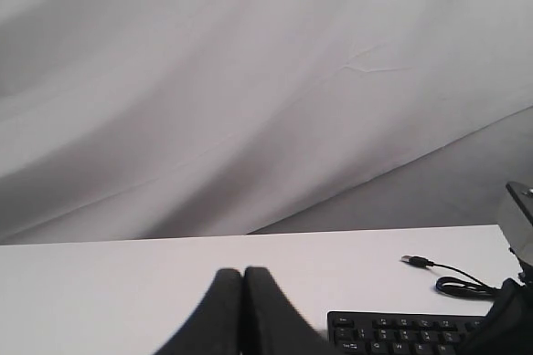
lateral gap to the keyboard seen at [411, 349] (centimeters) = right 12.7
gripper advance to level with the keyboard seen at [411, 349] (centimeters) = 17.6
